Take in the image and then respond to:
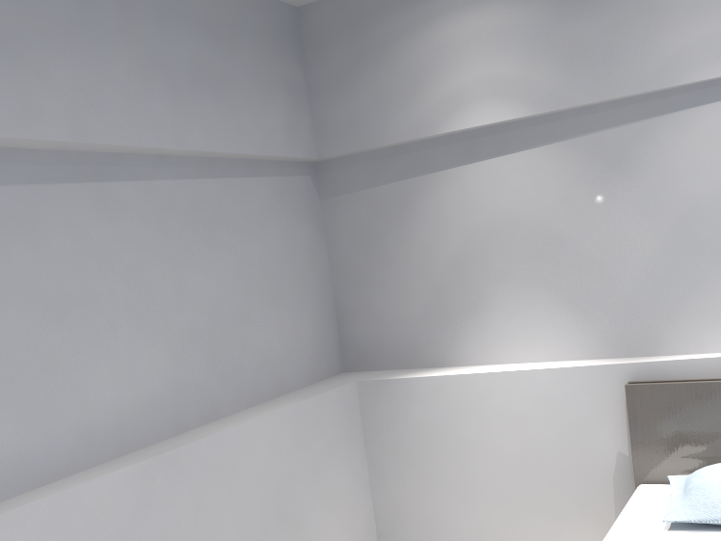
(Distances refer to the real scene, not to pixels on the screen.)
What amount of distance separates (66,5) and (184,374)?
4.67 ft

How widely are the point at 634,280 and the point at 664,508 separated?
100 centimetres

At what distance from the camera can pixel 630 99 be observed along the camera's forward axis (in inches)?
145

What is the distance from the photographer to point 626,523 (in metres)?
3.08

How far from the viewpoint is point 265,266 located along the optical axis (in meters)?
3.93

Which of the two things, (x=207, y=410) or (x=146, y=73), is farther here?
(x=207, y=410)

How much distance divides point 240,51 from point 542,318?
180 centimetres

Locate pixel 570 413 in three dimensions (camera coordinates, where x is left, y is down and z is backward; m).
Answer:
(-0.91, 0.62, -3.74)

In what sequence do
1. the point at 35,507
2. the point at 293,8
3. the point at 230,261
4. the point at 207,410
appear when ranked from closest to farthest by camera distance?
the point at 35,507, the point at 207,410, the point at 230,261, the point at 293,8

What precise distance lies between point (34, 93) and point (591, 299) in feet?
8.04

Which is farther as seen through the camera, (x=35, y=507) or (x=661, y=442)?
(x=661, y=442)

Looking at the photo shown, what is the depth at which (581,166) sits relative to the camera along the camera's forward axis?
381cm

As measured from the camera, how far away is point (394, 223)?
13.9 feet

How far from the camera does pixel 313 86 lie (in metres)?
4.27

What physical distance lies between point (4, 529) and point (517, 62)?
278 cm

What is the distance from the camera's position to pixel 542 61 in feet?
12.4

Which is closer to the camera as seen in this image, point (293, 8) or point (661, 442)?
point (661, 442)

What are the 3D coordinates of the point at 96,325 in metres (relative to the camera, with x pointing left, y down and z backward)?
(0.93, 0.19, -2.97)

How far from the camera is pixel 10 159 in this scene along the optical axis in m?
2.72

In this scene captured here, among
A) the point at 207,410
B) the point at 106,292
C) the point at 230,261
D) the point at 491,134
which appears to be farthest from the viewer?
the point at 491,134

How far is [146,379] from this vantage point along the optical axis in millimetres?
3156

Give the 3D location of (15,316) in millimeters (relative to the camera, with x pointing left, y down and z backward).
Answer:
(1101, 147, -2669)

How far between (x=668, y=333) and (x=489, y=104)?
4.12 feet
